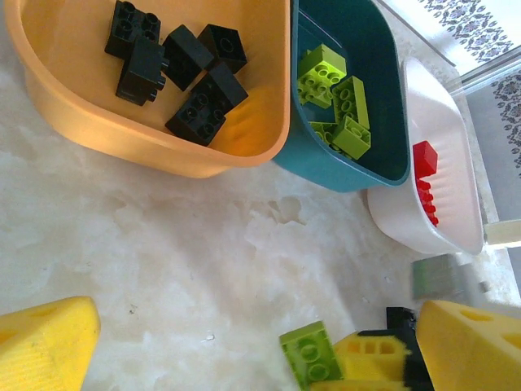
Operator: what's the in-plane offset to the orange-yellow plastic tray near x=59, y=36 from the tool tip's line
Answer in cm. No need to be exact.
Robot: 13 left, 8 up
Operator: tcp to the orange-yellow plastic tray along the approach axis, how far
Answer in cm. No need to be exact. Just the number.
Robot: 16
